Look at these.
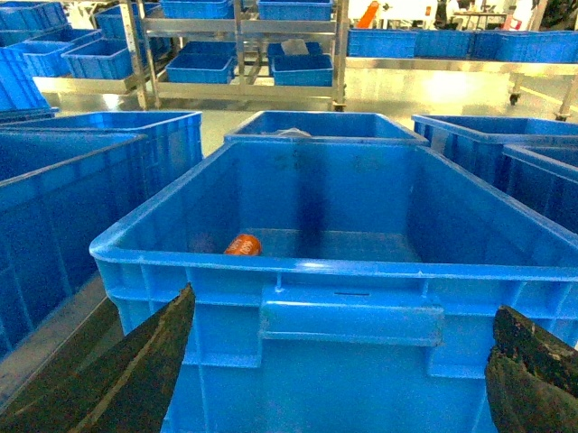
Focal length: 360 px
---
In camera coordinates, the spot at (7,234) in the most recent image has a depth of 0.34m.
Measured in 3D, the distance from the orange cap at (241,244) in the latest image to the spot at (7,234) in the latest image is 0.25m.
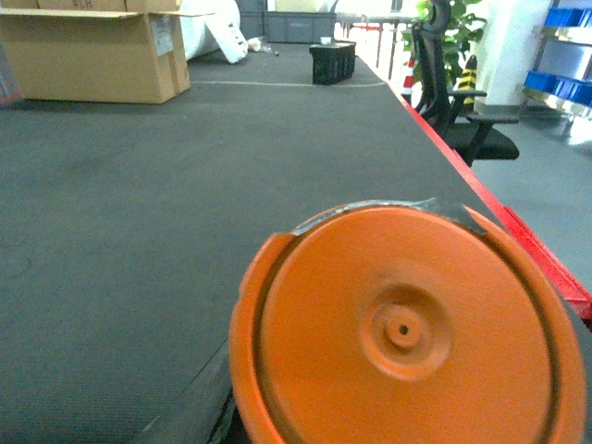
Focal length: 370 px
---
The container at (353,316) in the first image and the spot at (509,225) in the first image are 0.19m apart.
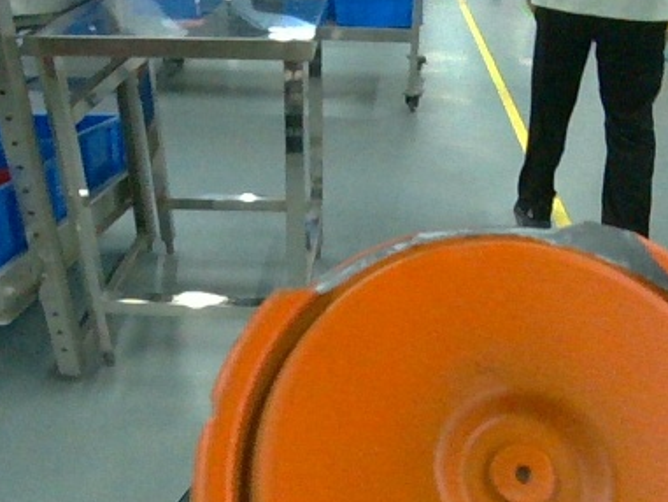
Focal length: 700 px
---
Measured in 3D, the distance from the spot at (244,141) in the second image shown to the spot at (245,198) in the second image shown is 0.32m.
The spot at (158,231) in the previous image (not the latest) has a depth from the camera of 0.55m.
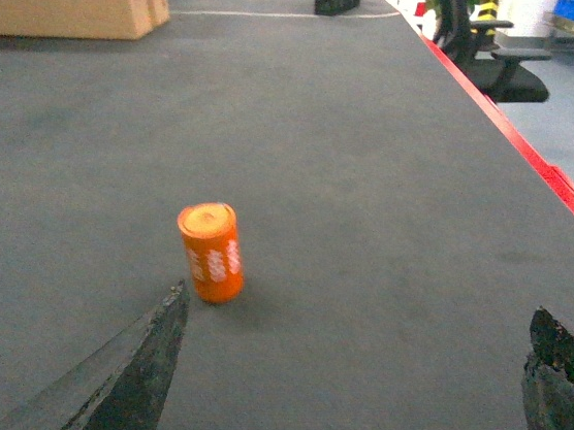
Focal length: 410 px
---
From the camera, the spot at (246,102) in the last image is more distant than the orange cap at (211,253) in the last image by 0.42m.
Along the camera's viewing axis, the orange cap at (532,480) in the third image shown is 0.07m out.
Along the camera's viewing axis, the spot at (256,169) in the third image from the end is 0.77m out.
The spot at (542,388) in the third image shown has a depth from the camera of 0.08m.
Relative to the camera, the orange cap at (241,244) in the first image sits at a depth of 0.49m.
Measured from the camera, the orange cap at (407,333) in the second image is 0.07m away.
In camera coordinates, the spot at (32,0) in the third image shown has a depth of 1.40m.
